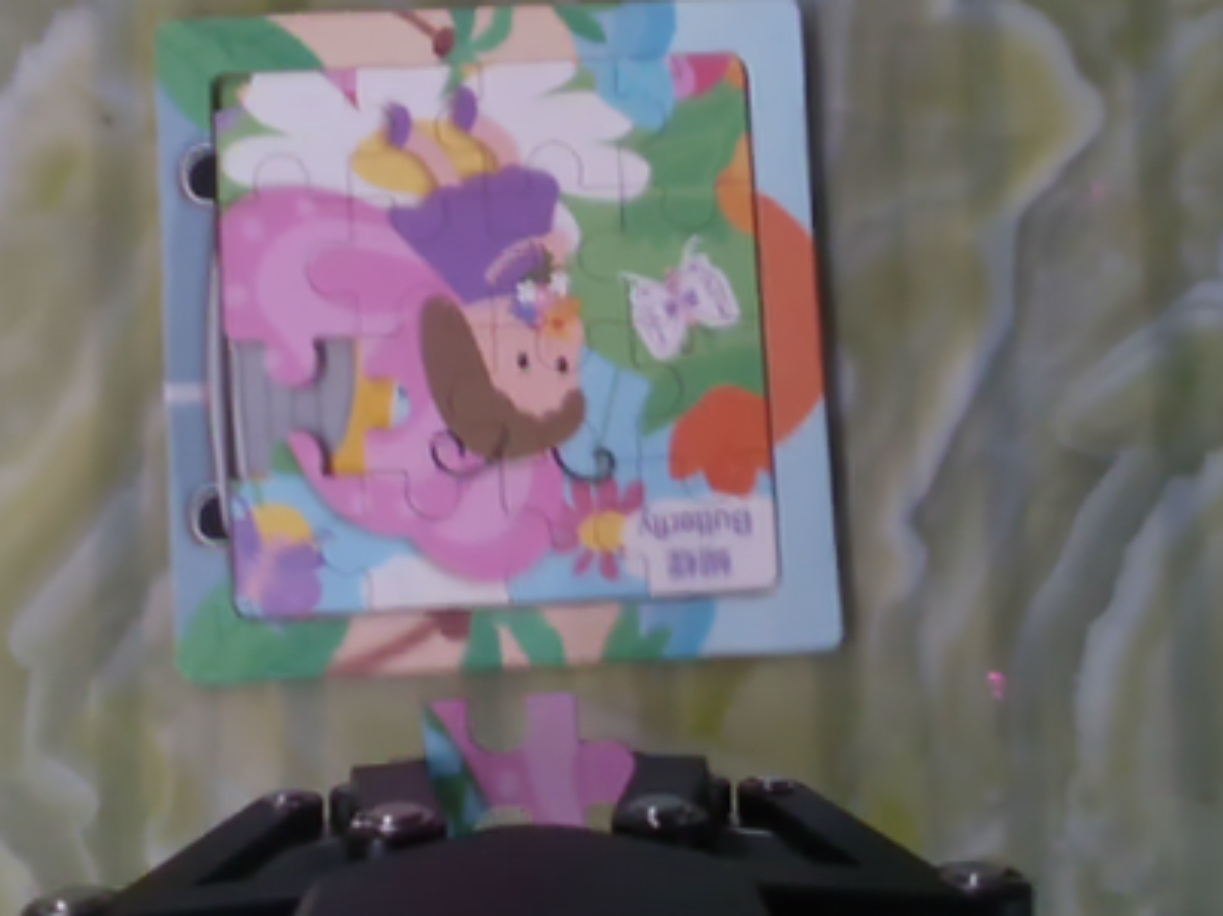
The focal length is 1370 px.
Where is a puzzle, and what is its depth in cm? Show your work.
Location: (494, 321)
Edge pixels: (169, 351), (816, 325)
Span in the image = √((816 - 169)² + (351 - 325)²) = 648 px
Physical span ≈ 14.4 cm
Depth = focal length × physical span / span in the image = 1370 × 14.4 / 648 = 30.4 cm
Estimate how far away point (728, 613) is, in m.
0.30
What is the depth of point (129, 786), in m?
0.30
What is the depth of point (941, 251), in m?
0.31
